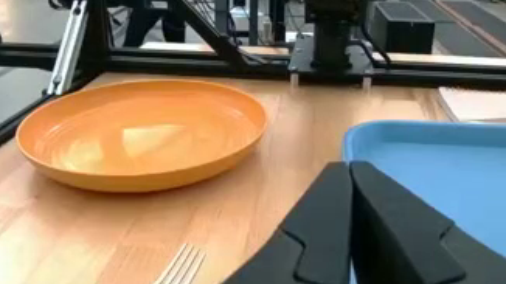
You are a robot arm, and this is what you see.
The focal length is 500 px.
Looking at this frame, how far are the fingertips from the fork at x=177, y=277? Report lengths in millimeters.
279
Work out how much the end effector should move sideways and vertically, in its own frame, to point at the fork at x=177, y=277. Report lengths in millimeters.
left by 103, then down by 181
